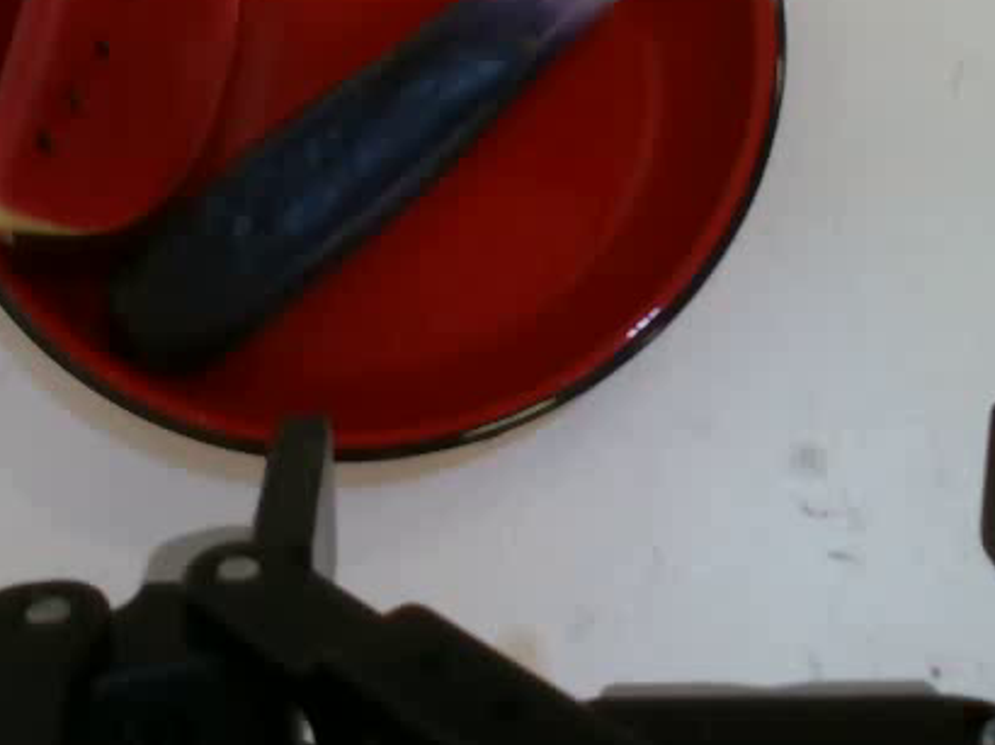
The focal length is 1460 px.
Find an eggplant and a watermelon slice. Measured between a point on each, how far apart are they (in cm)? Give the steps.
Eggplant: pixel (226, 258), depth ≈ 39.0 cm
Watermelon slice: pixel (115, 76), depth ≈ 38.8 cm
Difference across the image ≈ 5.6 cm
Depth difference = 39.0 - 38.8 = 0.2 cm
Distance = √(difference across the image² + depth difference²) = √(5.6² + 0.2²) = 5.6 cm
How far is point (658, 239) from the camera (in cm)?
40.5
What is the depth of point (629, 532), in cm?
39.8
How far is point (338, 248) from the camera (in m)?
0.394
